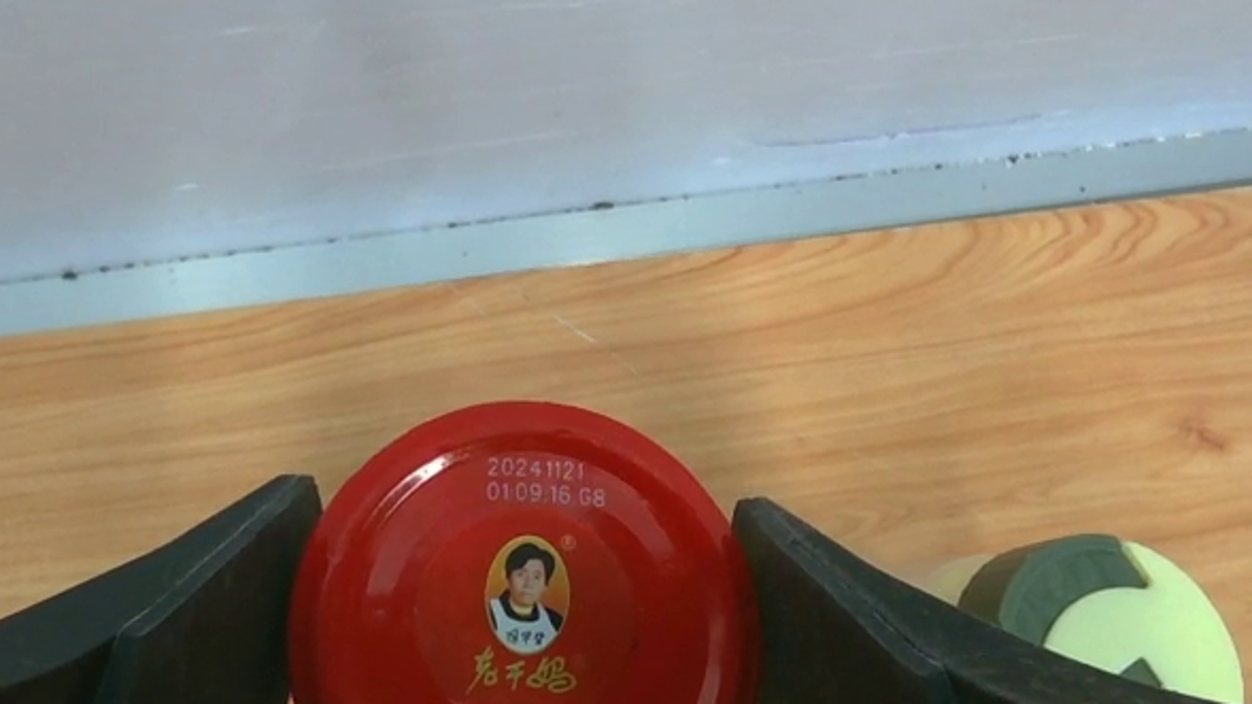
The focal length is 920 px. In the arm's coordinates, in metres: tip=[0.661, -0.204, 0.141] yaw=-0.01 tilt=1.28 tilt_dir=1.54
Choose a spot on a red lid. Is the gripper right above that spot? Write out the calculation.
Red lid: at (526, 637)
Spot straight below the gripper: (522, 510)
Offset right in the image ≈ 0.000 m
Offset up in the image ≈ -0.023 m
Image right, in the arm's axes = (cos(yaw), sin(yaw)) = (cos(-0.01), sin(-0.01)) = (1.000, -0.010)
Image up, in the arm's axes = (-sin(yaw), cos(yaw)) = (0.010, 1.000)
Move = offset right × image right + offset up × image up = 0.000 × (1.000, -0.010) + (-0.023) × (0.010, 1.000) = (0.000, -0.023) m
New position = tip + move = (0.661, -0.204) + (0.000, -0.023) = (0.661, -0.227) m
Distance to move = √(0.000² + (-0.023)²) = 0.023 m
Lined up (within 0.02 m)? 0.023 ≥ 0.02, so no
